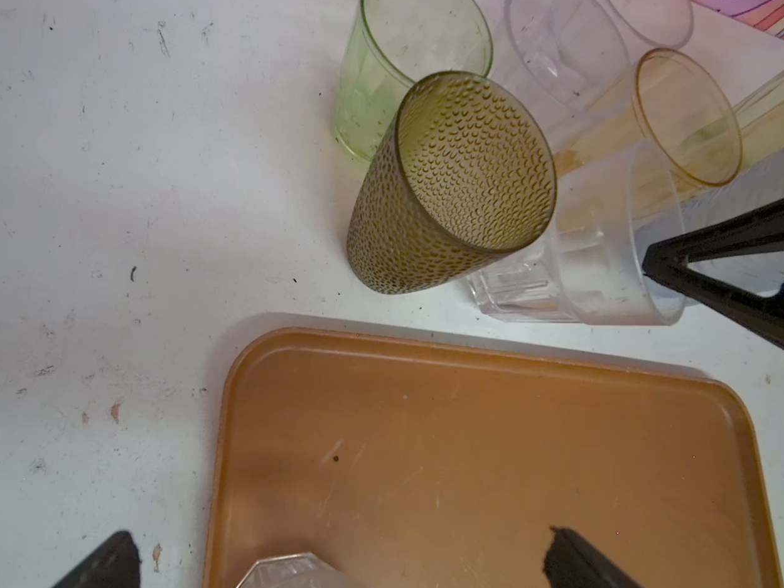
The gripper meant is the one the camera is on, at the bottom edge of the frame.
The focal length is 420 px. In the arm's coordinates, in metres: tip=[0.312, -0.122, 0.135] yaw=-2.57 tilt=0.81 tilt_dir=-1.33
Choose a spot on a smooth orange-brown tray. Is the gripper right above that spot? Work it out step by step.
Smooth orange-brown tray: at (408, 459)
Going straight down, the gripper lands at: (257, 503)
Error right in the picture ≈ 0.081 m
Error up in the picture ≈ 0.018 m
Picture right, in the arm's axes = (cos(yaw), sin(yaw)) = (cos(-2.57), sin(-2.57)) = (-0.841, -0.541)
Picture up, in the arm's axes = (-sin(yaw), cos(yaw)) = (0.541, -0.841)
Move = error right × picture right + error up × picture up = 0.081 × (-0.841, -0.541) + 0.018 × (0.541, -0.841) = (-0.058, -0.059) m
New position = tip + move = (0.312, -0.122) + (-0.058, -0.059) = (0.254, -0.181) m
Length of the move = √((-0.058)² + (-0.059)²) = 0.083 m
Lined up (within 0.02 m)? 0.083 ≥ 0.02, so no
